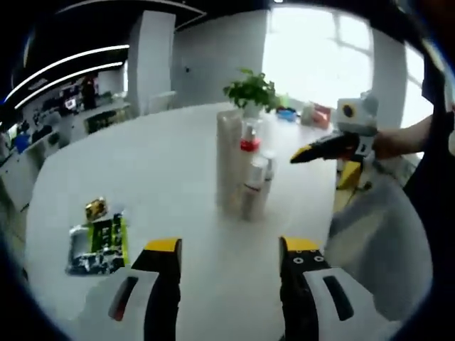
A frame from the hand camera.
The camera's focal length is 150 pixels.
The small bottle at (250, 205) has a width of 3 centimeters.
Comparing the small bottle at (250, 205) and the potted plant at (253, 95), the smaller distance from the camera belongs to the small bottle.
